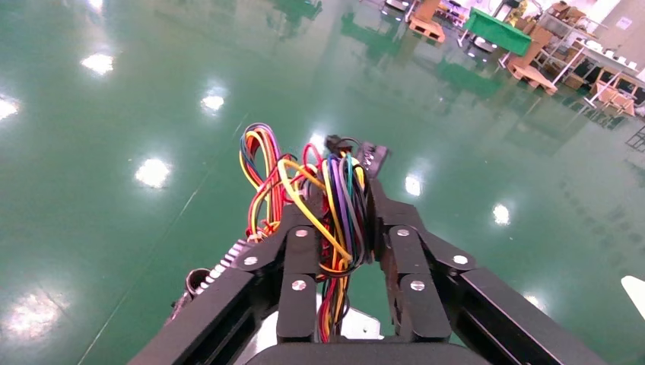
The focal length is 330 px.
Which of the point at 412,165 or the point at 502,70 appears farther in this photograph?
the point at 502,70

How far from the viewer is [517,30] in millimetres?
4964

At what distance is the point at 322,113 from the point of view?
7.852ft

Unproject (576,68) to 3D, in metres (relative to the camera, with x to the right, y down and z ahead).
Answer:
(4.409, -2.058, 5.757)

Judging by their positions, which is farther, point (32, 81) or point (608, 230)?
point (608, 230)

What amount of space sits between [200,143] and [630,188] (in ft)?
14.00

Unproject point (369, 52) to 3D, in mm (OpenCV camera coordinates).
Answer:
(477, -1426, 3539)

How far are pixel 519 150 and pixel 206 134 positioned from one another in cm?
284.8

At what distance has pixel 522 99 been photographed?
4.32 meters

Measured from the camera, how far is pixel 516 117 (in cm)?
376.4

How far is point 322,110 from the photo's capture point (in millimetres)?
2430

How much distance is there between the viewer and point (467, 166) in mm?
2623

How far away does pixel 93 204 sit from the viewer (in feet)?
4.40

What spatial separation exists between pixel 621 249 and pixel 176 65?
357.1 cm

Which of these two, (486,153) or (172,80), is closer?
(172,80)

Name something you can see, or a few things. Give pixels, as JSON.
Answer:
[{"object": "wires", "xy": [338, 206]}]

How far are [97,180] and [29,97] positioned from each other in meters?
0.64

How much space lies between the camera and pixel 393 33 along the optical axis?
14.170 ft
